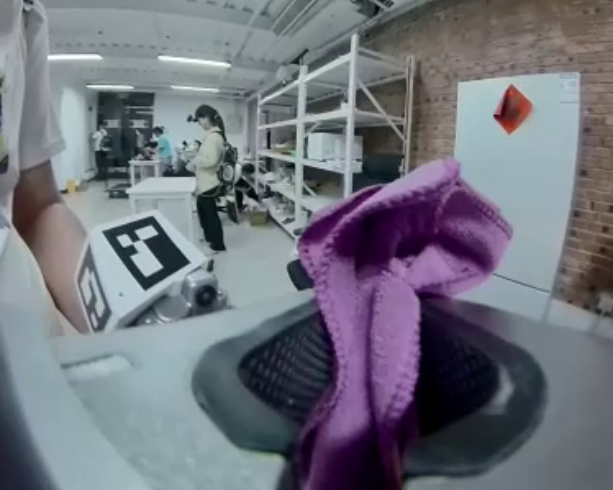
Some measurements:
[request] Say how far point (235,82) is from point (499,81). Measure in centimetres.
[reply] roughly 509.4 cm
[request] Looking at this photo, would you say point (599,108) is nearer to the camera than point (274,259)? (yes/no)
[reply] Yes
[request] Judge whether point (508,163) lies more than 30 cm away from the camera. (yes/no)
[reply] Yes
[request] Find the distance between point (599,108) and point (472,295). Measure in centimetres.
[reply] About 115.0 cm.
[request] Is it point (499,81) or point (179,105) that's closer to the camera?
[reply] Point (499,81), it seems.
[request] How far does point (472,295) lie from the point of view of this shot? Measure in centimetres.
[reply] Point (472,295) sits about 98.6 cm away.
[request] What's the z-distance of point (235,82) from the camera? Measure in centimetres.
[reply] Estimated at 436.8 cm.
